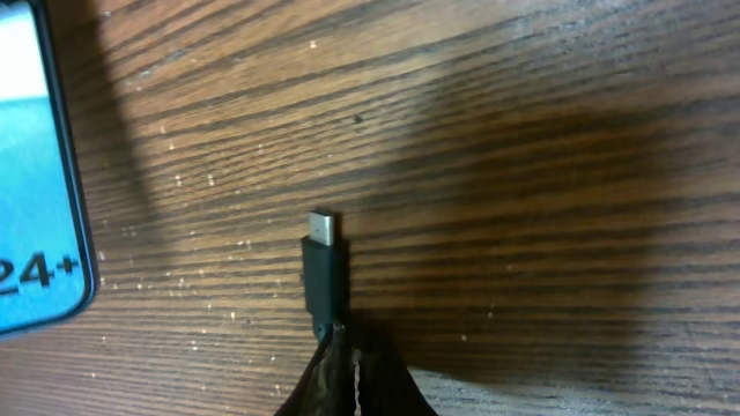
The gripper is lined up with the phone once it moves 0.083 metres left and 0.020 metres up.
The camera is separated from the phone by 0.097 metres.
